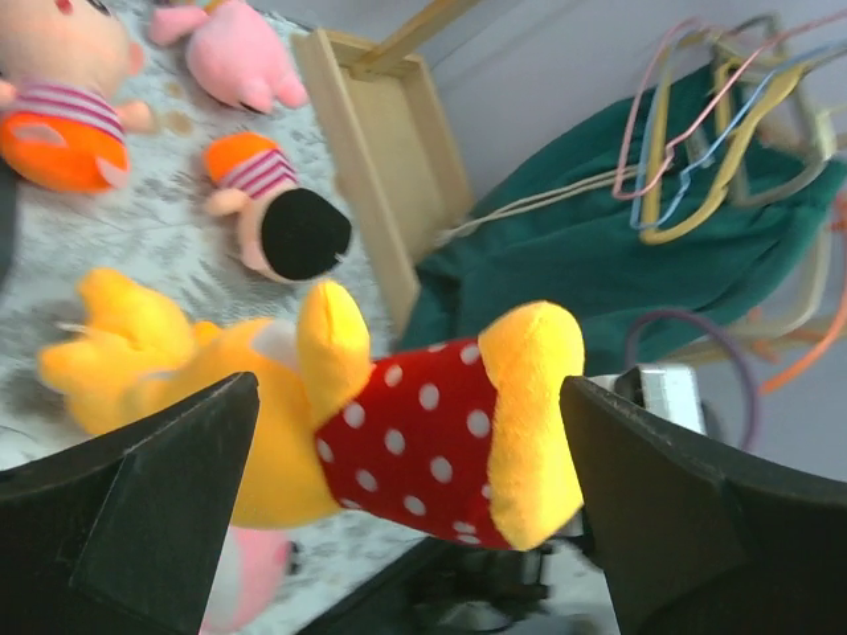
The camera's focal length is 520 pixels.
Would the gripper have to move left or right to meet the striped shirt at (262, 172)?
Left
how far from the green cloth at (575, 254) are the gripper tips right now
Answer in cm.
43.8 centimetres
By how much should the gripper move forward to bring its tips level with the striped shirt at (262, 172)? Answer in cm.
35.6 centimetres
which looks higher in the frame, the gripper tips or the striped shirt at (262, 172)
The striped shirt at (262, 172)
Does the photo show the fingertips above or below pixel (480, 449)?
Above
